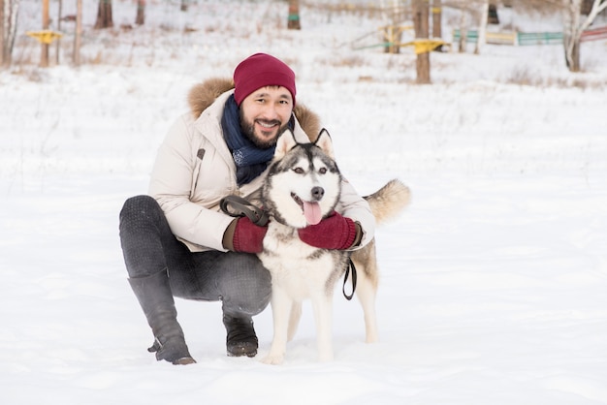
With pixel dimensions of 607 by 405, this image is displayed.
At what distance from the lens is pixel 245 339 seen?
3496 mm

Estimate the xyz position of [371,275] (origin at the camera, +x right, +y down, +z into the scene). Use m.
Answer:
(0.35, 0.38, 3.77)

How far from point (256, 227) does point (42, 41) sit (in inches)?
668

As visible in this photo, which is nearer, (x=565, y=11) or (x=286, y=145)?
(x=286, y=145)

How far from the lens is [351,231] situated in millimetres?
3217

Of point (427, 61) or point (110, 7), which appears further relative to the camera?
point (110, 7)

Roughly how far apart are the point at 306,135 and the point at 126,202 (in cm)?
95

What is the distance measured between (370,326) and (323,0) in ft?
102

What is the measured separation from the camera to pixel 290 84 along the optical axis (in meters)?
3.43

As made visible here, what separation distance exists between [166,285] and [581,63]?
25.8 metres

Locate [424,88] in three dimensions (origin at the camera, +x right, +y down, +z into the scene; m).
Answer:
(2.95, -2.78, 17.94)

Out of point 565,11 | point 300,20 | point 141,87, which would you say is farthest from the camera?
point 300,20

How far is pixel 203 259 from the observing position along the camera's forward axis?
351cm

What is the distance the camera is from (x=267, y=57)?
3.41m

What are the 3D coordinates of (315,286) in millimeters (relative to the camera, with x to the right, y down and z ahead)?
(54, 372, 3264)

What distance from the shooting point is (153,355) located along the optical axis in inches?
133

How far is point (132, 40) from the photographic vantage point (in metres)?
25.6

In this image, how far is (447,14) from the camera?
34.0 metres

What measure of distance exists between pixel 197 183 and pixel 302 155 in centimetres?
56

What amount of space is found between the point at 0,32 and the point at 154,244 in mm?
17225

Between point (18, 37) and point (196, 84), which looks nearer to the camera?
point (196, 84)

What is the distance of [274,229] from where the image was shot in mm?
3273

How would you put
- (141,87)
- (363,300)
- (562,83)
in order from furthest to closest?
1. (562,83)
2. (141,87)
3. (363,300)
